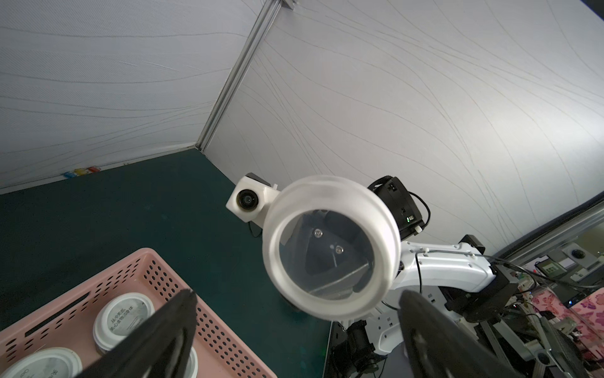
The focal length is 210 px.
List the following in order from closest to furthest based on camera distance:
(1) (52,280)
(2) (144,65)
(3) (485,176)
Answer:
(1) (52,280)
(2) (144,65)
(3) (485,176)

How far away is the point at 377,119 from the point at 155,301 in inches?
27.38

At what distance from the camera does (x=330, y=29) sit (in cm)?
62.1

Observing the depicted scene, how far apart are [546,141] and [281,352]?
33.08 inches

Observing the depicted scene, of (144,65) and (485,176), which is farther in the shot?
(485,176)

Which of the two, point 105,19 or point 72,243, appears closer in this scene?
point 105,19

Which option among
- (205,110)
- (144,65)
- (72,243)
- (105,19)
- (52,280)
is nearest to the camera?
(52,280)

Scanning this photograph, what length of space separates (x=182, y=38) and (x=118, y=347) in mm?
608

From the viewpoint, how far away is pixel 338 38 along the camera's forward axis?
2.038 feet

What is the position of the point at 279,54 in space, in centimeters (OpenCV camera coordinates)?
(-6.2, -38.4, 67.6)

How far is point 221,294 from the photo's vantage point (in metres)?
0.493

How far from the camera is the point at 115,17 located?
0.370 meters

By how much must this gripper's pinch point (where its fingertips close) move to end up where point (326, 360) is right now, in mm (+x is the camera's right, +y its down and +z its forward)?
(71, 378, 449)

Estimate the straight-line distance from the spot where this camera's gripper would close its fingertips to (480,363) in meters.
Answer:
0.062

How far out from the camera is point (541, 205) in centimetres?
59.6

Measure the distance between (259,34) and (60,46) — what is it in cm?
48.0

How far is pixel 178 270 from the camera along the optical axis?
1.534 ft

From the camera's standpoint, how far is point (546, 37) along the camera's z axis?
503 mm

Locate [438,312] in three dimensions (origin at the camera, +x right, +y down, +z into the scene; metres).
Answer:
(0.052, 0.045, 0.078)

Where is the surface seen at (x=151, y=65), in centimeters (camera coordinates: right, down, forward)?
(-33.2, -24.8, 47.6)

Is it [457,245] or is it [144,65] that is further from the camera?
[144,65]

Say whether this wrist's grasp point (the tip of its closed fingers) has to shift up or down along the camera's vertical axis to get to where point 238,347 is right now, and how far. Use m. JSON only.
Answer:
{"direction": "down", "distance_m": 0.225}

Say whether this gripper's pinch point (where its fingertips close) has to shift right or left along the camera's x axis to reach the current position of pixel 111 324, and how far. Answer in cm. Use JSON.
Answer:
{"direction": "left", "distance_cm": 25.9}

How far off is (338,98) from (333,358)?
0.684 m

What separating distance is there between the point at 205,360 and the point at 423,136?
2.422 feet

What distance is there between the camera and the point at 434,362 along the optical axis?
78 mm

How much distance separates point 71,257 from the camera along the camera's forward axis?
1.223 feet
